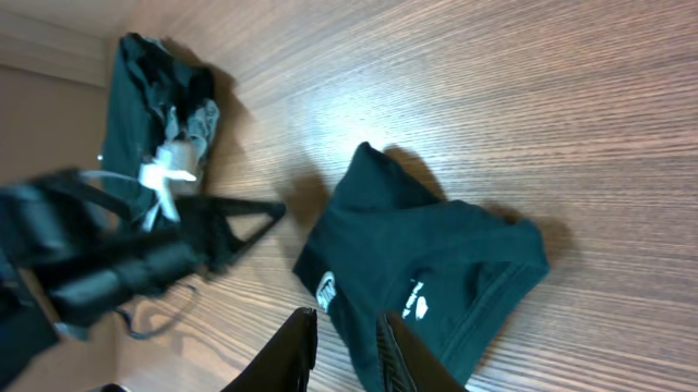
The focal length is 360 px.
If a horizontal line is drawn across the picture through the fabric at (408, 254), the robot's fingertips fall below it.
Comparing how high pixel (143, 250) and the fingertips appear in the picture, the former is higher.
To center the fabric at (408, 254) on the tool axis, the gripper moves 4.6 centimeters right and 8.1 centimeters down.
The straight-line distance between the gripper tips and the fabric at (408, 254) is 18.0 centimeters.
